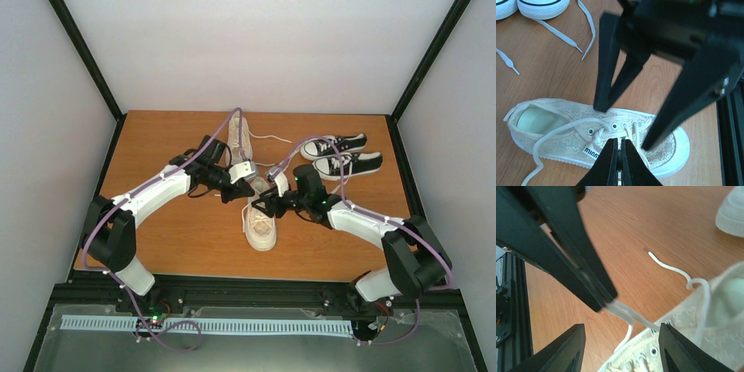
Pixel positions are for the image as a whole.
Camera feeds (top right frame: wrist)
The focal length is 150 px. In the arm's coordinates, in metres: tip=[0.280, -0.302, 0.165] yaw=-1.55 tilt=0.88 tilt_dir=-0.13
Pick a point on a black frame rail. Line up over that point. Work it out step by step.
Black frame rail: pixel (730, 140)
Going straight down, the gripper lands at: (619, 148)
Offset right in the image ≈ 0.246 m
Offset up in the image ≈ 0.031 m
Image right, in the arm's axes = (cos(yaw), sin(yaw)) = (cos(-1.55), sin(-1.55)) = (0.021, -1.000)
Image up, in the arm's axes = (-sin(yaw), cos(yaw)) = (1.000, 0.021)
Move = offset right * image right + offset up * image up = 0.246 * (0.021, -1.000) + 0.031 * (1.000, 0.021) = (0.036, -0.245) m
Goal = tip + move = (0.280, -0.302) + (0.036, -0.245) = (0.316, -0.547) m
Length of the move = sqrt(0.036^2 + (-0.245)^2) = 0.248 m
Lined up to begin with (within 0.02 m)? 0.248 >= 0.02, so no
